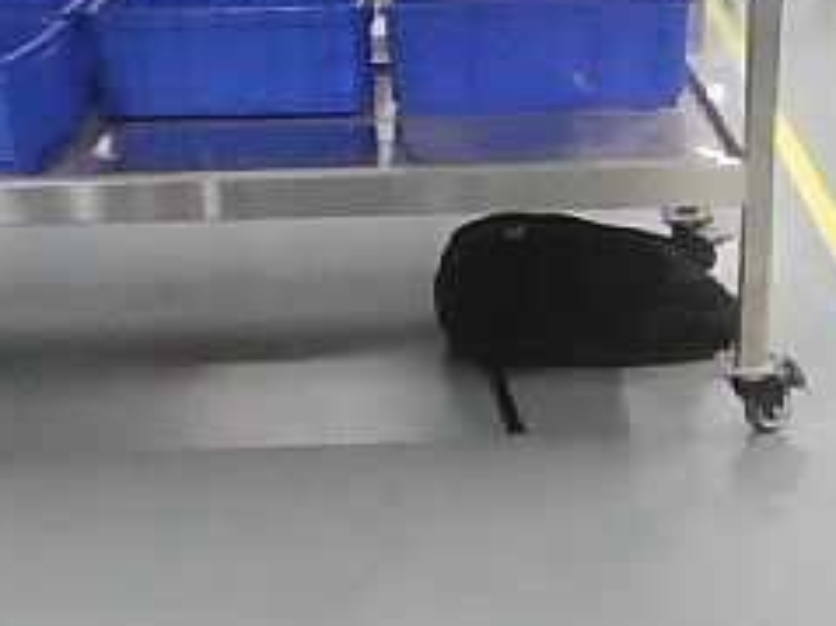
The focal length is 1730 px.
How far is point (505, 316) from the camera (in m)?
2.626
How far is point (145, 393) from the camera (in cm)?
255.8
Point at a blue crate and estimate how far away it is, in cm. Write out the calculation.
Position in the image: (547, 36)
Endpoints: (393, 43), (687, 36)
Span in the image = sqrt((687 - 393)**2 + (43 - 36)**2) = 294 px
Physical span ~ 43.4 cm
Depth = focal length * physical span / span in the image = 1730 * 43.4 / 294 = 255.4 cm
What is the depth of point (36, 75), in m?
2.365
